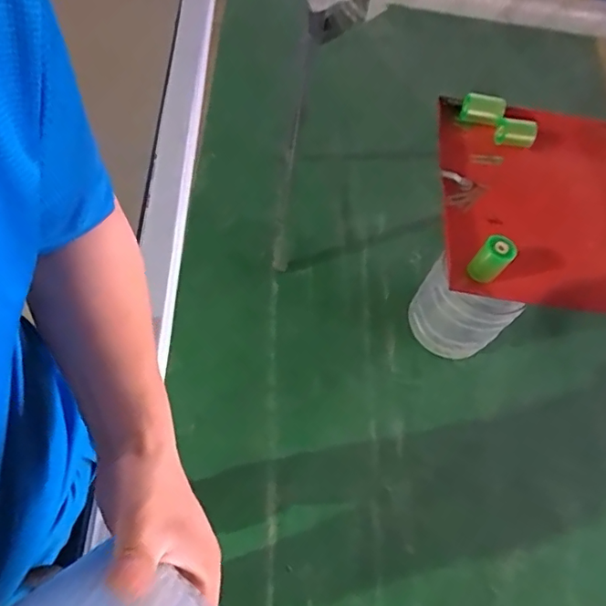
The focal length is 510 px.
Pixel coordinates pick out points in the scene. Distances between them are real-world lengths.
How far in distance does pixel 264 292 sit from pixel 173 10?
0.857 meters

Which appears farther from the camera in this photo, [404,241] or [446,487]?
[404,241]

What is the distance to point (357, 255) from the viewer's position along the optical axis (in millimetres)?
2025

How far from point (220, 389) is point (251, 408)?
0.120 meters

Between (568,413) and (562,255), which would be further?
(568,413)

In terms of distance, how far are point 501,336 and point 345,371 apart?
21.82 inches

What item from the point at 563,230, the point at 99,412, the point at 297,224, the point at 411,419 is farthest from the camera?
the point at 297,224

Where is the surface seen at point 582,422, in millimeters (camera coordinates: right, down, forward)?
(968, 412, 1774)

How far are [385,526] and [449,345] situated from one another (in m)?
0.597

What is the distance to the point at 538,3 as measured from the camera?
3.285ft

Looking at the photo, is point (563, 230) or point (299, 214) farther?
point (299, 214)

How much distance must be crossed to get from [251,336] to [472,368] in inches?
29.50

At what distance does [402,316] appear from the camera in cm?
184.9

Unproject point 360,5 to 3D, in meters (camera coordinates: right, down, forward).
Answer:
(0.129, -0.672, 1.155)

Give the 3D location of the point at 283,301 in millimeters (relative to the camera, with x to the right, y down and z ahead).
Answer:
(-72, -5, 1878)

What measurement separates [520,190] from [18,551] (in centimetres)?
115.5

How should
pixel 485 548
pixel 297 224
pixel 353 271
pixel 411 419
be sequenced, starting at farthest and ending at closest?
pixel 297 224 > pixel 353 271 > pixel 411 419 > pixel 485 548

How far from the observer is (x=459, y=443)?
64.44 inches

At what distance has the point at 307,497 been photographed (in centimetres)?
150.2

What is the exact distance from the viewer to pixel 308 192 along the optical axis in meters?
2.203

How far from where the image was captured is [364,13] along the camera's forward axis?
3.855 ft

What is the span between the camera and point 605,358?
1896 millimetres

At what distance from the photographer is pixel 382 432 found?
1.681 metres
